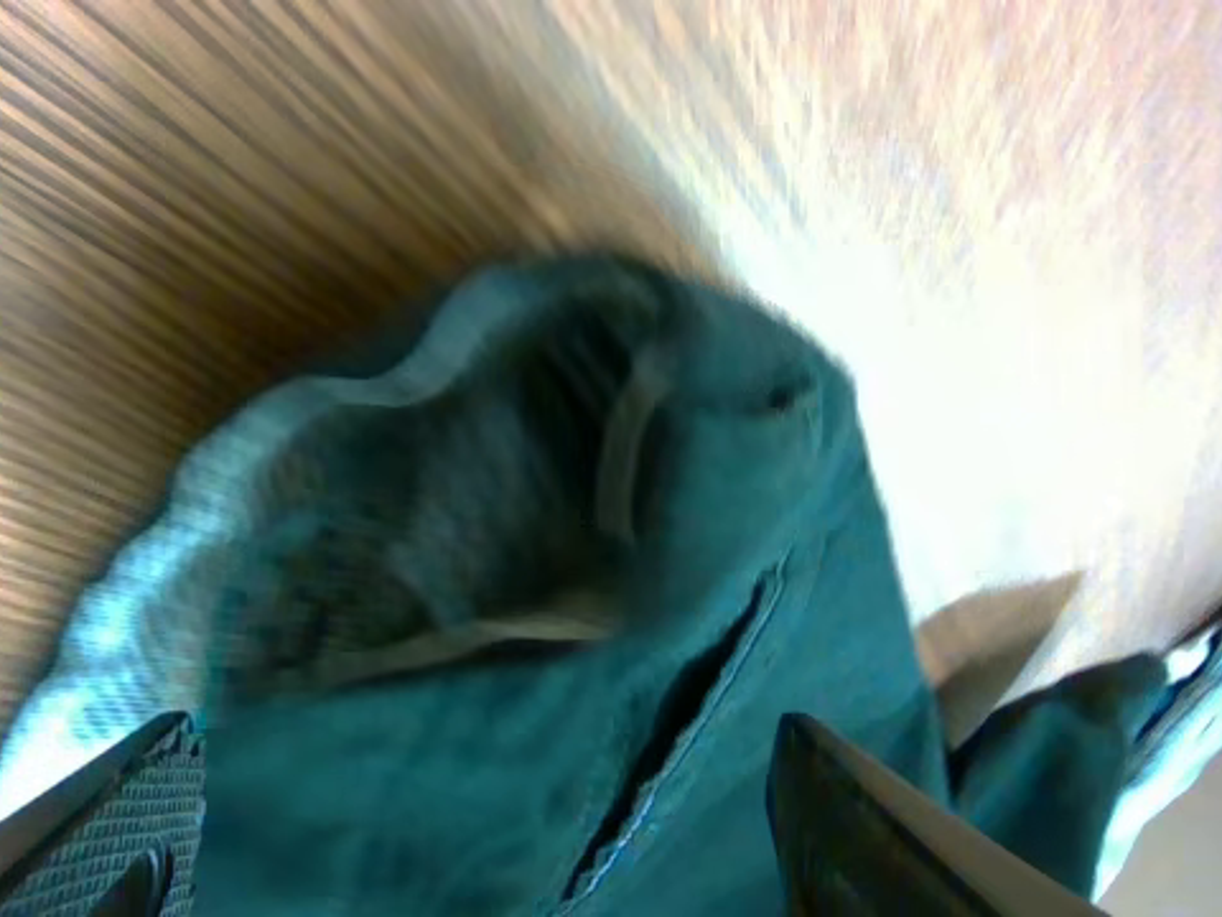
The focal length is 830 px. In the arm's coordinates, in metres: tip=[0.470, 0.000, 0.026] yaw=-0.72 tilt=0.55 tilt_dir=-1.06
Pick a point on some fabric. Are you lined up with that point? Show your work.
Fabric: at (505, 571)
Where the gripper would land: (386, 600)
Gap right in the image ≈ 0.018 m
Gap up in the image ≈ 0.000 m
Image right, in the arm's axes = (cos(yaw), sin(yaw)) = (cos(-0.72), sin(-0.72)) = (0.752, -0.659)
Image up, in the arm's axes = (-sin(yaw), cos(yaw)) = (0.659, 0.752)
Move = gap right * image right + gap up * image up = 0.018 * (0.752, -0.659) + 0.000 * (0.659, 0.752) = (0.014, -0.012) m
Target = tip + move = (0.470, 0.000) + (0.014, -0.012) = (0.484, -0.012) m
Distance to move = sqrt(0.014^2 + (-0.012)^2) = 0.018 m
Lined up (within 0.02 m)? 0.018 < 0.02, so yes
